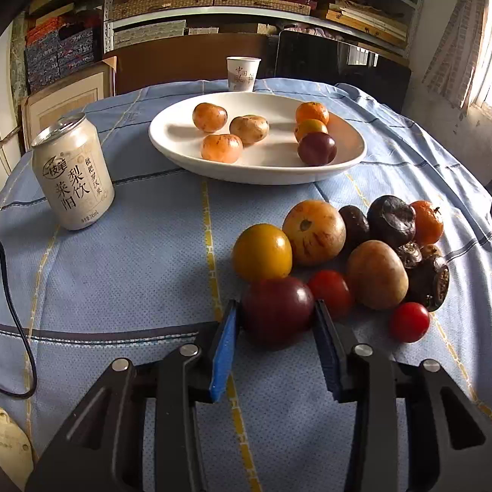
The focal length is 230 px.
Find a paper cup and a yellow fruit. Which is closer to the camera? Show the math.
Paper cup: pixel (241, 67), depth: about 36.3 cm
Yellow fruit: pixel (262, 248), depth: about 13.0 cm
Comparison: 13.0 < 36.3
Closer: yellow fruit
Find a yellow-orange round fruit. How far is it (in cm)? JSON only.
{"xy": [315, 229], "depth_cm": 14.6}
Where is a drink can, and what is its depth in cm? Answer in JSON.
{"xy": [81, 204], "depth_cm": 13.7}
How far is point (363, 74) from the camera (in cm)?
105.8
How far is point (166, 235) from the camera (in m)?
0.17
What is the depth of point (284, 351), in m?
0.13
